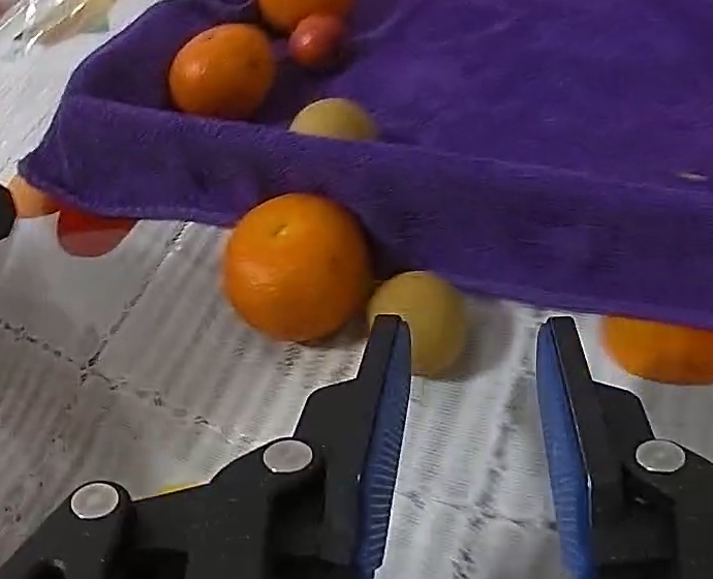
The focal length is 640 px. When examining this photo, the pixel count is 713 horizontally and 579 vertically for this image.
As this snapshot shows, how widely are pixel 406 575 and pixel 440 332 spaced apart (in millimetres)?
60

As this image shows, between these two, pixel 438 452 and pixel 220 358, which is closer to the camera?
pixel 438 452

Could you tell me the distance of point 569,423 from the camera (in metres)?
0.086

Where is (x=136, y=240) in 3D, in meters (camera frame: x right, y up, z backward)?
(-0.079, 0.015, -0.219)

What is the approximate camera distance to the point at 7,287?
0.723 feet

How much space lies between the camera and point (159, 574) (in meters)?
0.075

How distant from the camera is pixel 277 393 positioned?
0.172 metres

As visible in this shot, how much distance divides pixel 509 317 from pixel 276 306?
62mm

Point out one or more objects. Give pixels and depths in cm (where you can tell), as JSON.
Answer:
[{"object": "pale yellow fruit", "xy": [332, 120]}, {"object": "purple towel", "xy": [564, 48], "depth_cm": 21.8}, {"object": "small red fruit", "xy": [315, 39], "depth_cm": 22.9}]

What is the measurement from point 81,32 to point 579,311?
0.325 m

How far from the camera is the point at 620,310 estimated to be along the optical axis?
0.156m

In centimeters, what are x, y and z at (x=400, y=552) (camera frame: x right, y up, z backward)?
(0.8, -6.1, -14.0)

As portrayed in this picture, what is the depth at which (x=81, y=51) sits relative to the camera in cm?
32.1

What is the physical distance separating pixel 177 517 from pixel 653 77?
0.204 m

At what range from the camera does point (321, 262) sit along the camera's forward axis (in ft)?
0.535

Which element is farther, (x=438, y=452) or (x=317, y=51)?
(x=317, y=51)

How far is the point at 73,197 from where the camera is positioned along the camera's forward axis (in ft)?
0.753

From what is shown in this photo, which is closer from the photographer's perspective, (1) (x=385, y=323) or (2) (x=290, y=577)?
(2) (x=290, y=577)
